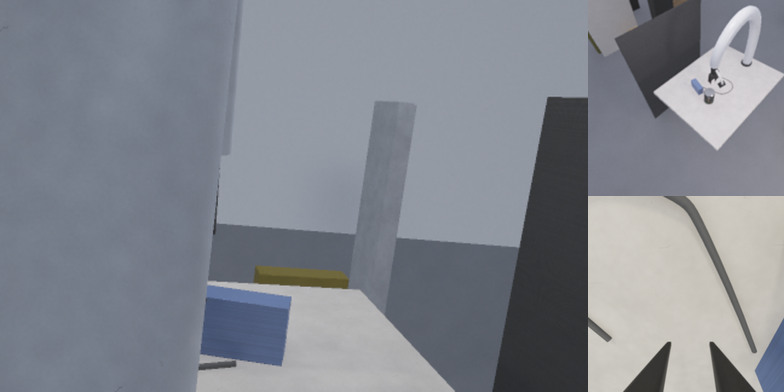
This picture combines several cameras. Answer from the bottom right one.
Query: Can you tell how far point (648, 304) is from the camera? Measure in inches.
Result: roughly 5.0 in
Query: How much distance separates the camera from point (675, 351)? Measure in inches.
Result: roughly 6.4 in
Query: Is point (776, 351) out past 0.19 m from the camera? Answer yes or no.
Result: no
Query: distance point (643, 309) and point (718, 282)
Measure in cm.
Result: roughly 8.5 cm
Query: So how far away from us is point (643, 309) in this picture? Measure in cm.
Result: roughly 13.1 cm
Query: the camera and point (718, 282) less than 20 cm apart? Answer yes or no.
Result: yes
